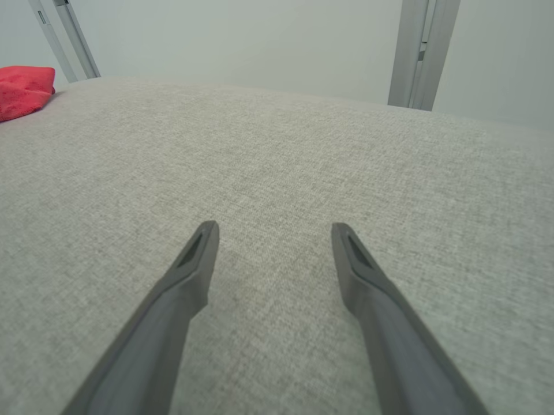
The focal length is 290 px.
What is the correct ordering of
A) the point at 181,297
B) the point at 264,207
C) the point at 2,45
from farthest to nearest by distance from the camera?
the point at 2,45 → the point at 264,207 → the point at 181,297

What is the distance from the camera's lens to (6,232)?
14.3cm

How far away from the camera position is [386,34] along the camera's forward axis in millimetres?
463

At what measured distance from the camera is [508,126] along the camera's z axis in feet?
0.641

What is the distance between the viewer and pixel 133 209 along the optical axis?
145mm

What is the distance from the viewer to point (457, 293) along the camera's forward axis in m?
0.097

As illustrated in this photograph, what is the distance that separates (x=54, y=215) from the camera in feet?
0.487

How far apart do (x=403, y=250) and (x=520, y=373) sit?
4.8 cm

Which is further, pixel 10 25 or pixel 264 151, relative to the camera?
pixel 10 25

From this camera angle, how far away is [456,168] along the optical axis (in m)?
0.154

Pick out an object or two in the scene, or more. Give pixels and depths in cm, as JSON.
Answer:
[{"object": "gray post", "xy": [413, 51], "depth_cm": 46.0}, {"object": "weave", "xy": [265, 161], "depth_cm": 17.0}]

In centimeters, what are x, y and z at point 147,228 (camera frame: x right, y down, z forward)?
(-6.1, 1.0, 13.3)

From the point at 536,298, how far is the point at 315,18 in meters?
0.550

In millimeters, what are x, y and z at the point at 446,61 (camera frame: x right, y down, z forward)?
(264, -227, 446)

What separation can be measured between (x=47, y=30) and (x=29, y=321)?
104.2 cm

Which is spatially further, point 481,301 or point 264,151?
point 264,151

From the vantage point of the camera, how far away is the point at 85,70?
2.994 ft
